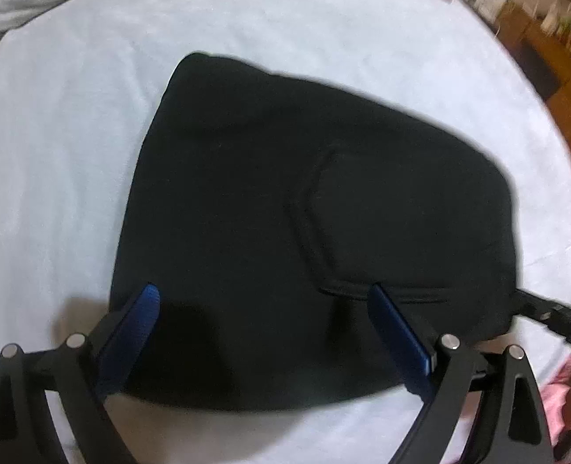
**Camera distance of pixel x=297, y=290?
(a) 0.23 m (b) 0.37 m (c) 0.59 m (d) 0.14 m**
d

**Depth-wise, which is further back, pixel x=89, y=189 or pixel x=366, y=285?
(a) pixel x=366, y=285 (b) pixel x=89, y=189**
b

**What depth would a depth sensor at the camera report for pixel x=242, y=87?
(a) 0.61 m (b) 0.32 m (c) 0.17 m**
c

